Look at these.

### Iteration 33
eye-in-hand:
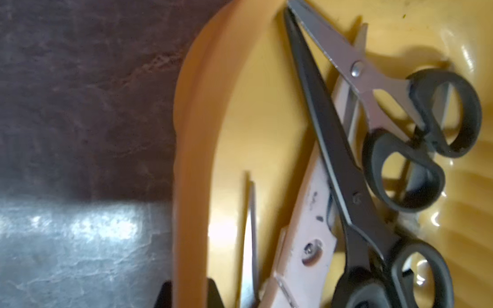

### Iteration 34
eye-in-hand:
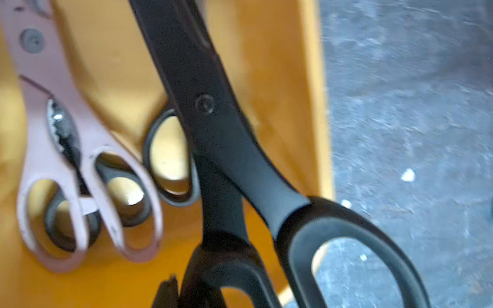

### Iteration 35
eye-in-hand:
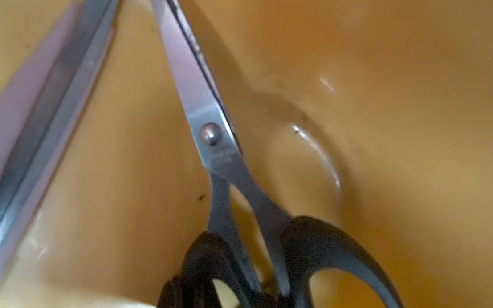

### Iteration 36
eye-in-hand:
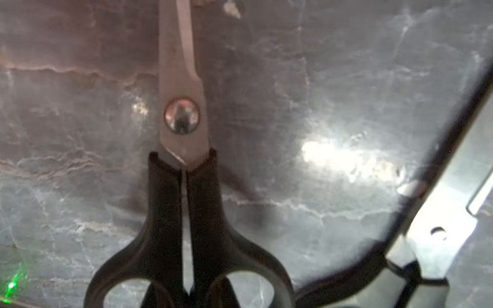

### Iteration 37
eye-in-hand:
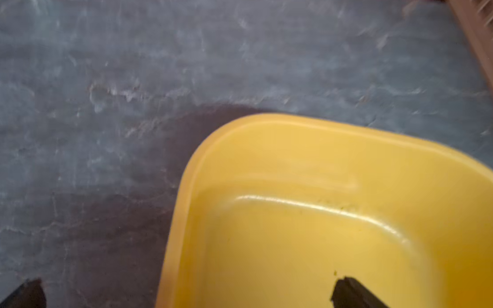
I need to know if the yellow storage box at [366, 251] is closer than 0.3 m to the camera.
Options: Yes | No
Yes
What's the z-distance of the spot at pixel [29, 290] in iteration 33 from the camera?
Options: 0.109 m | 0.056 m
0.109 m
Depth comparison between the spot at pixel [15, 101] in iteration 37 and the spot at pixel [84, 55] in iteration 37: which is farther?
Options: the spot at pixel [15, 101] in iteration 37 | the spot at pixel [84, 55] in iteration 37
the spot at pixel [84, 55] in iteration 37
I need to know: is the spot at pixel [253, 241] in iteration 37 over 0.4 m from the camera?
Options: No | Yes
No
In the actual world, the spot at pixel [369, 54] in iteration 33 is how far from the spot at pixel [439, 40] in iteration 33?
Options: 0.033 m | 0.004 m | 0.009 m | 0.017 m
0.033 m
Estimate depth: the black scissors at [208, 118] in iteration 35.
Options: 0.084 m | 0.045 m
0.084 m
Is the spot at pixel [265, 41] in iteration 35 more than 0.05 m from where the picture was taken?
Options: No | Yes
Yes
